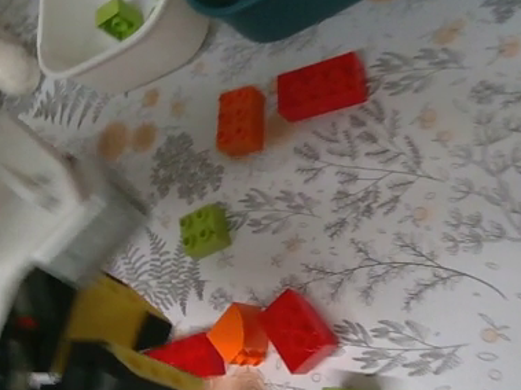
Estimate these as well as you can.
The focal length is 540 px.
(1) Suppose the red lego at x=323, y=87 stays put and the green stub at x=120, y=18 gets nudged toward it. Seen from the camera, does the green stub at x=120, y=18 slide left or right?
Solution: right
(2) Measured horizontally, which side edge of the photo is a longer distance from the green stub at x=120, y=18: left or right?
Solution: right
